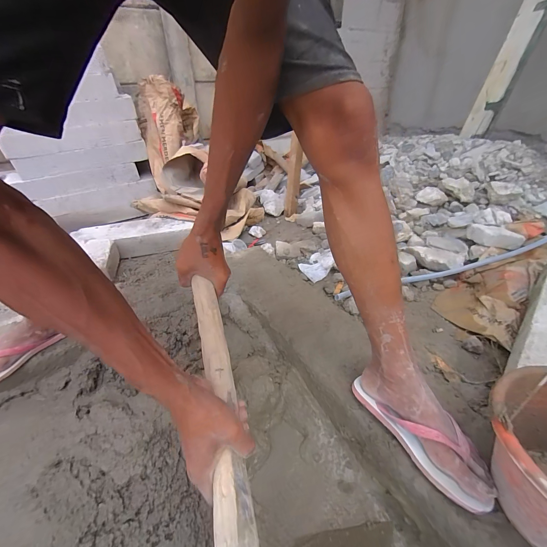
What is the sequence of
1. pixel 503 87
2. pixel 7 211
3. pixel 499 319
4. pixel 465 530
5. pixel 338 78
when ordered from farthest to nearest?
pixel 503 87 > pixel 499 319 > pixel 465 530 > pixel 338 78 > pixel 7 211

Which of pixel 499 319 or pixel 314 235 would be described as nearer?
pixel 499 319

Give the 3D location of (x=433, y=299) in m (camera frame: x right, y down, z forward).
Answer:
(0.505, 0.083, 0.874)

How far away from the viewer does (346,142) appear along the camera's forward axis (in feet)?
1.152

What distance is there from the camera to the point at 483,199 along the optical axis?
1.220 metres

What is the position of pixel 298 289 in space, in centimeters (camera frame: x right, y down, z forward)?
(7.6, 4.9, 84.4)

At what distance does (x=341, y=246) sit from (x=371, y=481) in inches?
17.23

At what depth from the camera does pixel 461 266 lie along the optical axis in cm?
95.1

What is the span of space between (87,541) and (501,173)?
1.822 meters

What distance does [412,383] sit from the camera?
0.464m

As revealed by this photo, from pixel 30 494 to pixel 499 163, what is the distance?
77.08 inches

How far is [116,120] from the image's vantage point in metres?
1.347

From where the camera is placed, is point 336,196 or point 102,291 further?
point 336,196

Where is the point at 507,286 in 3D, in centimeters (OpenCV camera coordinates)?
(69.5, 3.7, 82.2)

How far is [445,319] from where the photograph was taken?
800 millimetres

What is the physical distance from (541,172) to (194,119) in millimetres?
2005

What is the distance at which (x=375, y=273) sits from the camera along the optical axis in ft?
1.405

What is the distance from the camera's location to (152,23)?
1744 mm

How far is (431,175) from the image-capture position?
4.639ft

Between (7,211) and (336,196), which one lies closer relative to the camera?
(7,211)

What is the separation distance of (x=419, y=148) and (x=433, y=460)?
63.26 inches

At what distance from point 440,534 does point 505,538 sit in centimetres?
8.0

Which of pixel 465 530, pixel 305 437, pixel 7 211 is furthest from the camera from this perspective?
pixel 305 437
